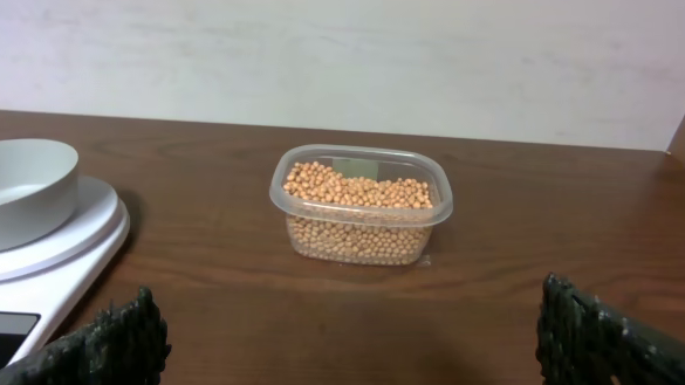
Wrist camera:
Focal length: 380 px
Input: Taking the surface at (209, 334) as the reference, how far behind it is the surface at (219, 151) in depth, in inches? No need to be exact.
Output: 10 inches
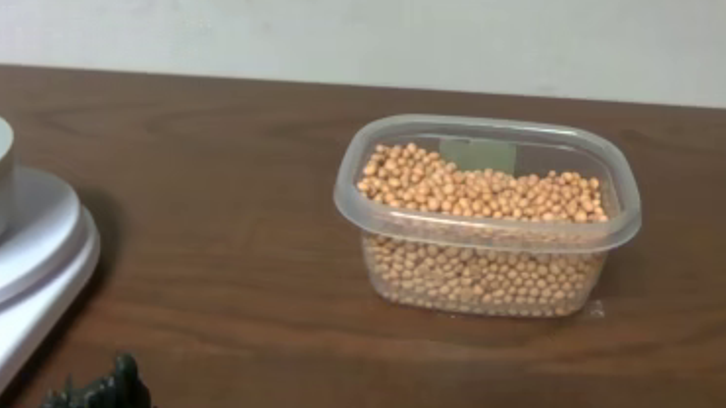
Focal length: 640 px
Input: Taking the surface at (344, 259) as the reference, how far behind it is the surface at (138, 36) in depth, in inches? No need to be exact.
Output: 9 inches
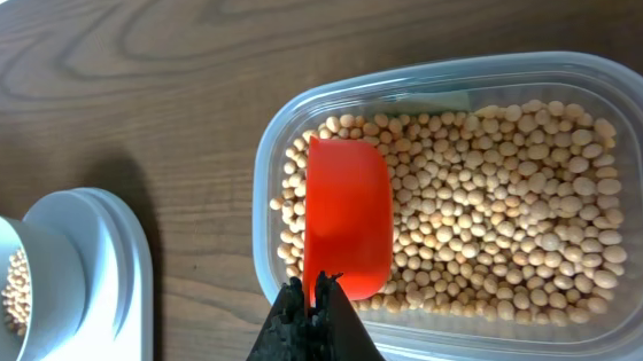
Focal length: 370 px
Input: Taking the surface at (501, 316) as the reference, how far behind it is the surface at (133, 30) in depth, in inches? No need to be exact.
Output: 7 inches
